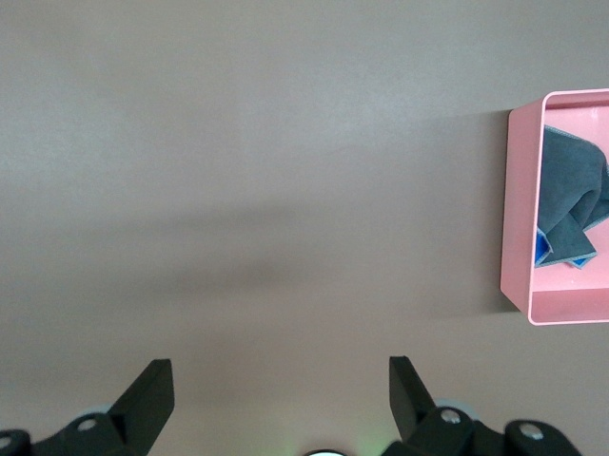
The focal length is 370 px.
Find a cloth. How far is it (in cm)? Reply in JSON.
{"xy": [574, 189], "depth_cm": 55.1}
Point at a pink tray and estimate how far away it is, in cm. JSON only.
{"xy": [557, 294], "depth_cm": 60.9}
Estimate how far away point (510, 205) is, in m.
0.57
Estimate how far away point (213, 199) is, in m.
0.60
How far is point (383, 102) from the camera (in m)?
0.56
